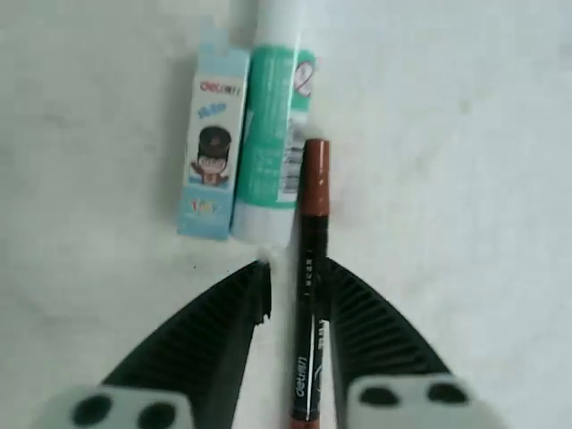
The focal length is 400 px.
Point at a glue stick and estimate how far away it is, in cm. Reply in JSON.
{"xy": [282, 67], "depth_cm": 11.9}
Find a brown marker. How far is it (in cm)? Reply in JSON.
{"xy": [308, 341], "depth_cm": 15.3}
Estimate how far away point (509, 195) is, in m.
0.155
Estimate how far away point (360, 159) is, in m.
0.148
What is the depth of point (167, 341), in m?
0.094
